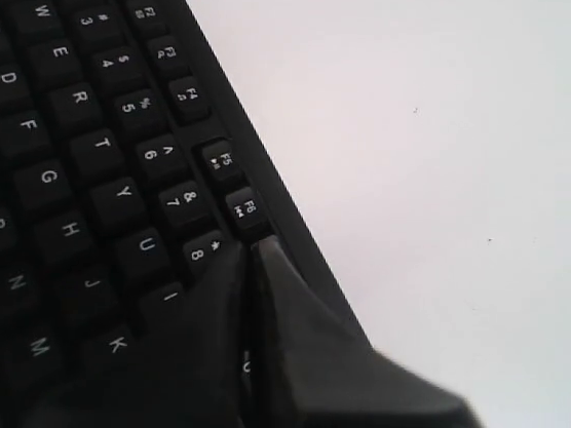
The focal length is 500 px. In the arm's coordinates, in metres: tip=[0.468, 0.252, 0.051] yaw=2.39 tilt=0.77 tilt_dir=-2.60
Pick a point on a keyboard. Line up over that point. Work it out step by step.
Keyboard: at (92, 161)
Spot straight below the gripper: (207, 318)
Error right in the image ≈ -0.041 m
Error up in the image ≈ 0.048 m
Image right, in the arm's axes = (cos(yaw), sin(yaw)) = (cos(2.39), sin(2.39)) = (-0.731, 0.683)
Image up, in the arm's axes = (-sin(yaw), cos(yaw)) = (-0.683, -0.731)
Move = error right × image right + error up × image up = -0.041 × (-0.731, 0.683) + 0.048 × (-0.683, -0.731) = (-0.003, -0.063) m
Goal = tip + move = (0.468, 0.252) + (-0.003, -0.063) = (0.465, 0.189) m
Length of the move = √((-0.003)² + (-0.063)²) = 0.063 m
Already lined up (within 0.02 m)? 0.063 ≥ 0.02, so no
